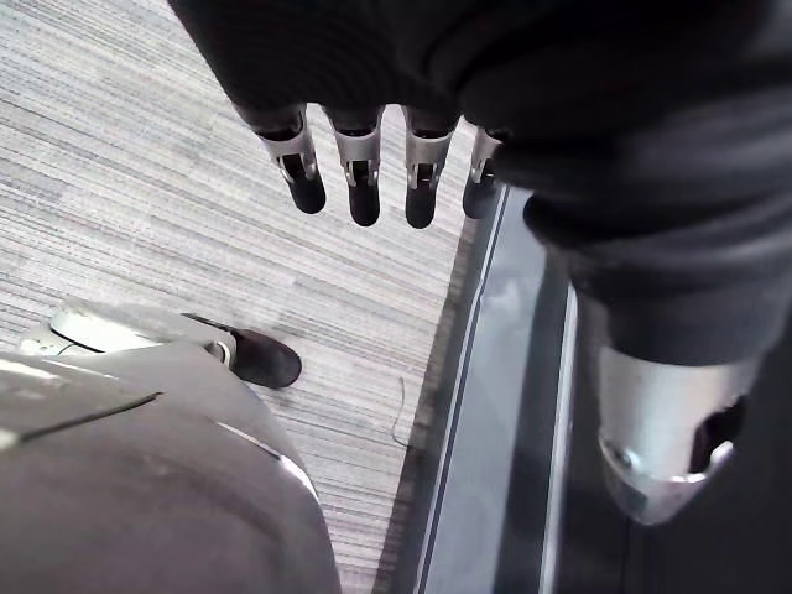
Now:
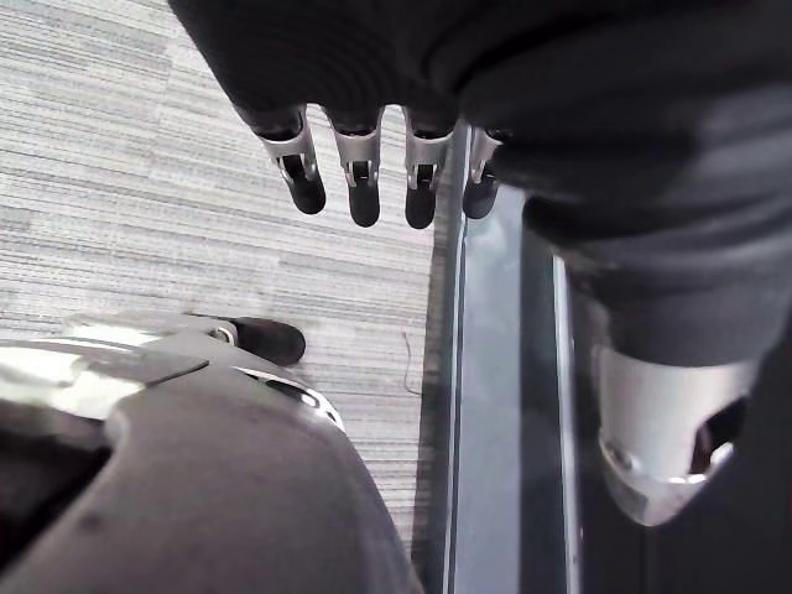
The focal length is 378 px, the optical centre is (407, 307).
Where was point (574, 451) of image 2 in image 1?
[558, 539]
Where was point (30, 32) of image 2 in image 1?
[111, 22]
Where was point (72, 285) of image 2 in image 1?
[84, 263]
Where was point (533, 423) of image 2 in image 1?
[520, 500]
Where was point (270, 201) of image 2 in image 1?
[298, 222]
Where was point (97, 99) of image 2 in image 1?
[158, 96]
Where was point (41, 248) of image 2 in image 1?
[64, 220]
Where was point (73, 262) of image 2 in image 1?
[92, 241]
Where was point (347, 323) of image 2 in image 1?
[346, 356]
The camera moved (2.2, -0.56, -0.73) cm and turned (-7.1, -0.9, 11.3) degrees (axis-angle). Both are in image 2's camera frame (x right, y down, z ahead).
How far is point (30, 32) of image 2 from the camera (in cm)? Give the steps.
Same point in image 1: (111, 22)
Lens distortion: too large to triangulate
Depth by eye ≈ 51.5 cm
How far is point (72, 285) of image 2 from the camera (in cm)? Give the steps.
Same point in image 1: (84, 263)
Lens distortion: small
Without the rotation = (84, 263) rotated by (7.1, 0.9, -11.3) degrees = (84, 280)
Disparity in x = 84 - 72 = 12 px
Pixels from centre = 84 - 407 = -323 px
Depth = (focal length × move right - pixels from centre × move ahead) / disparity = (378 × 2.2 - (-323) × (-0.73)) / 12 = (831.6 - 235.79) / 12 = 595.81 / 12 = 49.7 cm
